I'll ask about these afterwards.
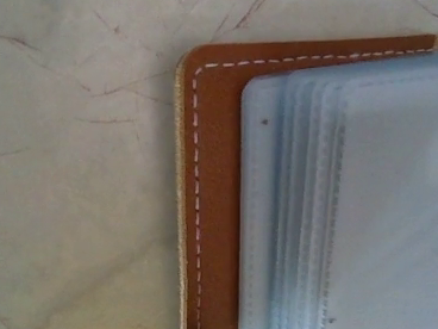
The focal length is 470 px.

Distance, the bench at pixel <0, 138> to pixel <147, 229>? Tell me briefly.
That's roughly 0.030 meters.

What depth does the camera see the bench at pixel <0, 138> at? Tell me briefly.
0.070 meters from the camera.

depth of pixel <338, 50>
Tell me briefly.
Depth: 0.089 meters.

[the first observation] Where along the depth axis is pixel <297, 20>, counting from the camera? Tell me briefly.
Roughly 0.087 meters from the viewpoint.

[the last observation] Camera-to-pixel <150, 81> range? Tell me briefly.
0.078 meters.

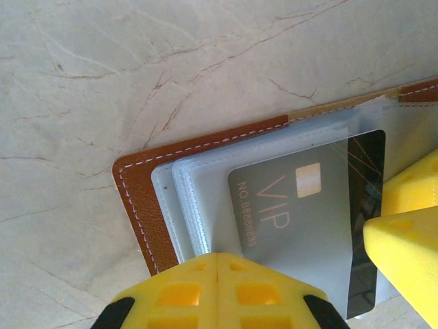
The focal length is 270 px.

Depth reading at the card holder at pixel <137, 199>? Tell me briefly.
The card holder at pixel <137, 199> sits about 0.086 meters away.

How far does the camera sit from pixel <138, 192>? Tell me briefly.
It's roughly 0.086 meters from the lens.

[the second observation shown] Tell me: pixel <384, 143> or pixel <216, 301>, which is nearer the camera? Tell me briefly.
Pixel <216, 301> is closer to the camera.

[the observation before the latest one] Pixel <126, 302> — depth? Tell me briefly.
Around 0.089 meters.

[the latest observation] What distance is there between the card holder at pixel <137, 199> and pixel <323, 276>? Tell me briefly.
I get 0.078 meters.

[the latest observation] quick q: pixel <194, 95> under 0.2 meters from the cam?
Yes

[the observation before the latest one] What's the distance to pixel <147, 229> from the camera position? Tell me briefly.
Roughly 0.086 meters.

